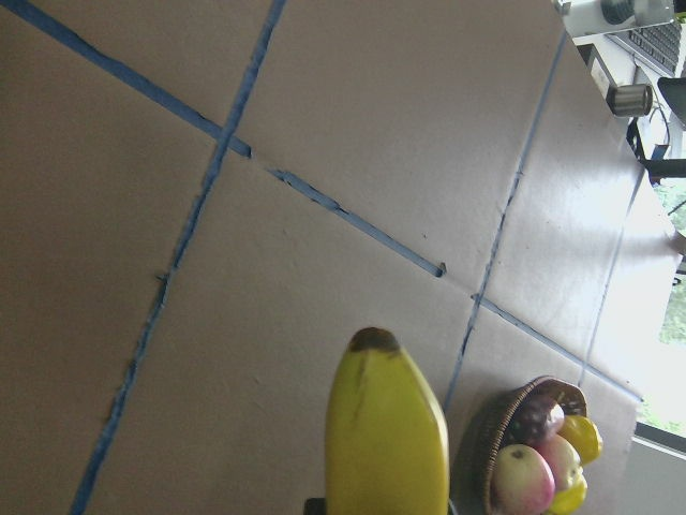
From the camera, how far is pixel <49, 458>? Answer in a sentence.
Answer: The z-distance from the camera to pixel <49, 458> is 31.9 cm.
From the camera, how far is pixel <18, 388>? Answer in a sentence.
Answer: The z-distance from the camera to pixel <18, 388> is 30.1 cm.
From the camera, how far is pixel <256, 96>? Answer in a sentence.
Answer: The z-distance from the camera to pixel <256, 96> is 38.4 cm.
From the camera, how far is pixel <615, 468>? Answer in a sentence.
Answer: The z-distance from the camera to pixel <615, 468> is 109.8 cm.
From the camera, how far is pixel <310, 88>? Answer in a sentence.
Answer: The z-distance from the camera to pixel <310, 88> is 41.6 cm.
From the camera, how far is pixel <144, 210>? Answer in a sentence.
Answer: The z-distance from the camera to pixel <144, 210> is 33.8 cm.
